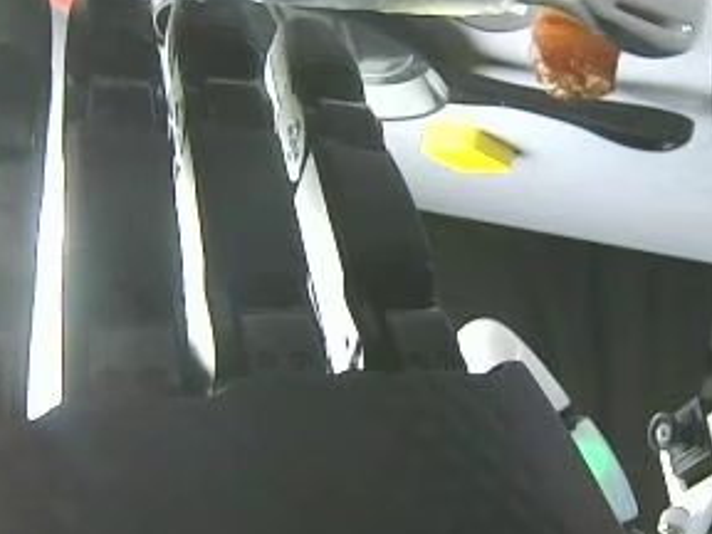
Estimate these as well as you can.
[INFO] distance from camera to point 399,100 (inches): 17.2
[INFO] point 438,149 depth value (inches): 22.1
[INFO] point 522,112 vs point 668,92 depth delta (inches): 3.2
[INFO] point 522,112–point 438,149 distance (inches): 3.8
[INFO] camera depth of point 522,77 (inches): 16.6
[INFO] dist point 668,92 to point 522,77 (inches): 3.0
